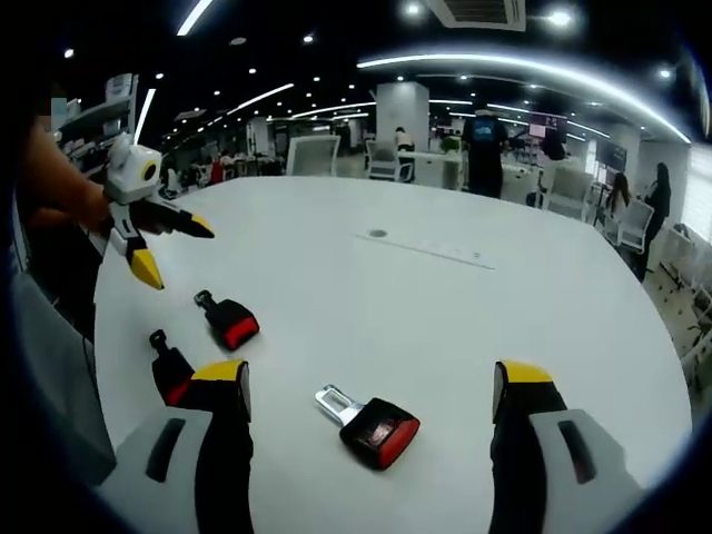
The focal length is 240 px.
i need the depth for point (439, 428)
Tell me briefly. I'd estimate 15.7 cm.
So how far away from us is point (193, 120) in this picture? Tell me briefly. It's 448.6 cm away.
If you stretched a string from point (293, 247) straight to point (346, 238), how long would it be? Tell me briefly. 11.6 cm or so.
